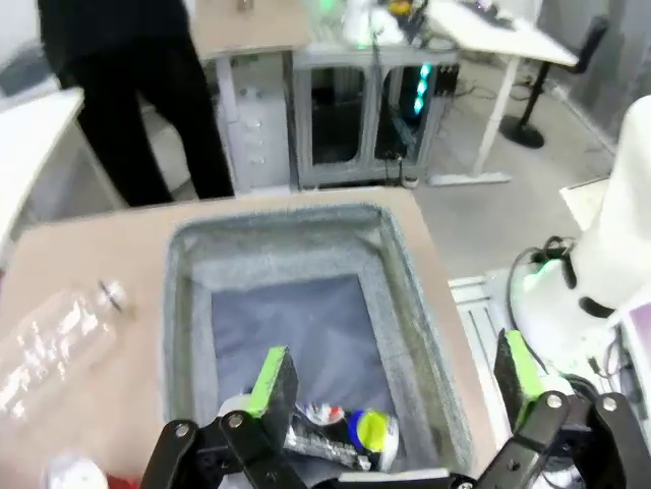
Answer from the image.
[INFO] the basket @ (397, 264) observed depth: 0.350 m.
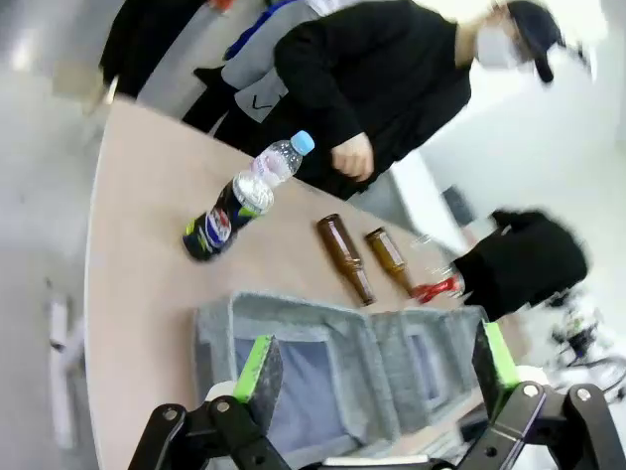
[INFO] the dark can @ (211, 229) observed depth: 0.426 m.
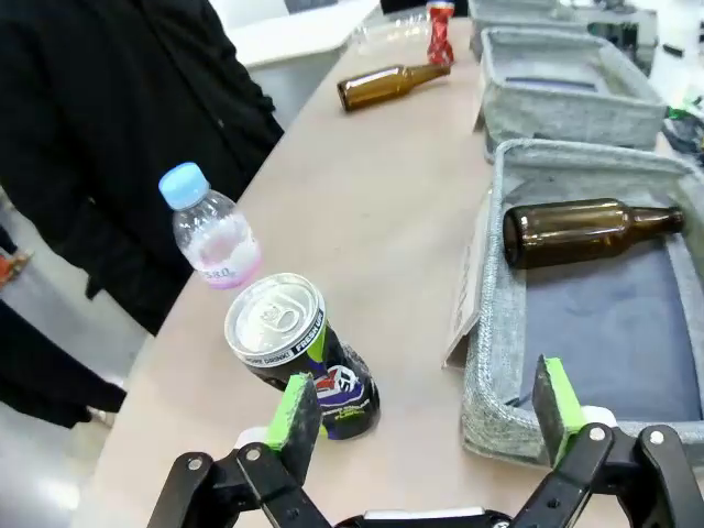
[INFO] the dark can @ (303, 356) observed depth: 0.194 m.
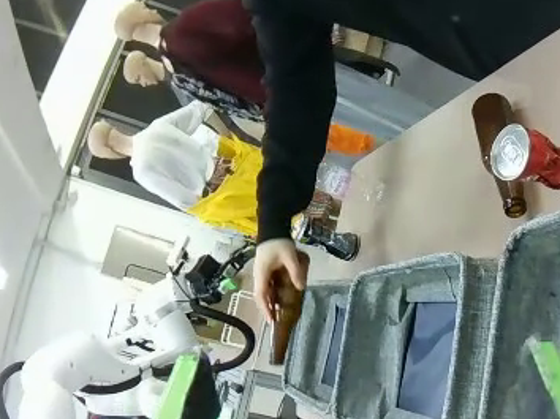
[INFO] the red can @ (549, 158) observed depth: 0.465 m.
